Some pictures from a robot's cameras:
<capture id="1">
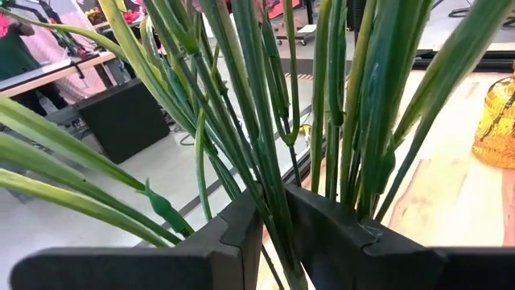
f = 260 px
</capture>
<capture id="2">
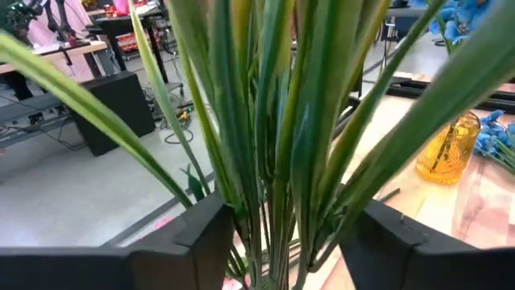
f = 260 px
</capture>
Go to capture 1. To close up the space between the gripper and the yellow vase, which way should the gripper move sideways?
right
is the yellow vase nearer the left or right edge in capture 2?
right
